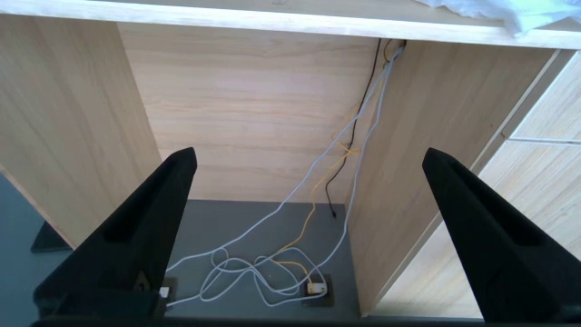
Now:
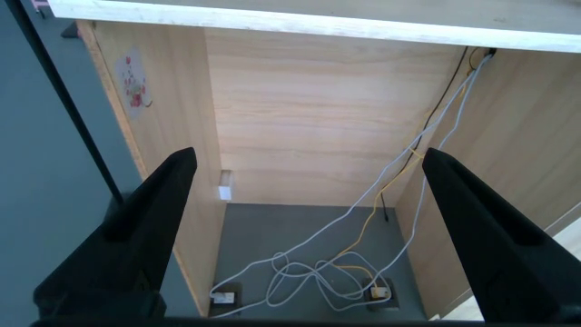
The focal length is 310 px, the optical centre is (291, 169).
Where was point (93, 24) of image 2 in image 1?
out of view
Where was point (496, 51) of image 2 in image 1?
[406, 43]
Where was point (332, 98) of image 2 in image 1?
[257, 92]
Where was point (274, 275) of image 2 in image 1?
[211, 270]
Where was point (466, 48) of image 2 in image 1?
[379, 40]
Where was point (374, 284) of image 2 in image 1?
[308, 280]
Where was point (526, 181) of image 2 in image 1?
[421, 173]
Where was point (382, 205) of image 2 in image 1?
[328, 201]
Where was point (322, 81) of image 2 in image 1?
[244, 75]
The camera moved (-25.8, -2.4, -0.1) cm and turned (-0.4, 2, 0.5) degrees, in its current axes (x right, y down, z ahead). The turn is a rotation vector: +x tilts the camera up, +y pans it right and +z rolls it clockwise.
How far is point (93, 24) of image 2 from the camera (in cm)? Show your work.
Same point in image 1: out of view, so can't triangulate
Depth by eye ≈ 29.8 cm
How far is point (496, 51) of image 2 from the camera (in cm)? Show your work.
Same point in image 1: (406, 43)
Lens distortion: small
Without the rotation = (406, 43) rotated by (0.4, -2, -0.5) degrees = (393, 41)
Disparity in x = 393 − 496 = -103 px
Pixels from centre = 393 − 291 = 102 px
Depth = (focal length × move right − pixels from centre × move ahead) / disparity = (310 × (-25.8) − 102 × (-0.1)) / (-103) = (-7998 − (-10.2)) / (-103) = -7987.8 / (-103) = 77.6 cm
